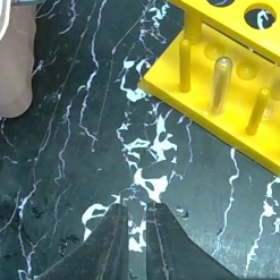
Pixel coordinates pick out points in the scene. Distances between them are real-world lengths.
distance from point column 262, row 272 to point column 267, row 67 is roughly 0.164 metres
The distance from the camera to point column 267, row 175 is 0.388 metres.
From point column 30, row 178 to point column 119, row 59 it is 0.129 metres.
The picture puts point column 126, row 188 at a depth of 0.394 metres.
